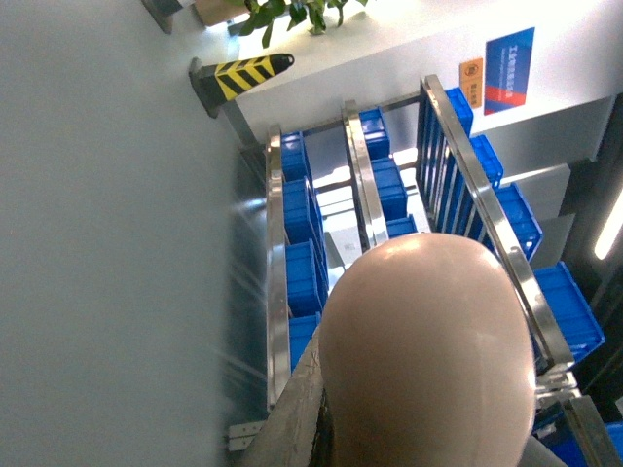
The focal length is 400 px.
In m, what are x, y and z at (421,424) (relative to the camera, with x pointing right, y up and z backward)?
(0.017, -0.031, -0.067)

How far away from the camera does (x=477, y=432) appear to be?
2.57 inches

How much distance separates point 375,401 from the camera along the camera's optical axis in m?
0.07

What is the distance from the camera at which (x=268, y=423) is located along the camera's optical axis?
83 mm

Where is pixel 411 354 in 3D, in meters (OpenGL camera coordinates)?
(0.016, -0.020, -0.068)

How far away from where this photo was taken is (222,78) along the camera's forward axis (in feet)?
8.18

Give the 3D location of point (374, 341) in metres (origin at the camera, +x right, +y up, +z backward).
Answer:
(0.010, -0.018, -0.072)

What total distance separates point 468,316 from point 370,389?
0.073ft

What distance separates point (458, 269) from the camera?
76mm

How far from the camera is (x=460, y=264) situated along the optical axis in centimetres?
7.7

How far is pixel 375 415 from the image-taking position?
0.229ft

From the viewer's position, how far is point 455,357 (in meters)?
0.07

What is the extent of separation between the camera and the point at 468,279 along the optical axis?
0.245 feet
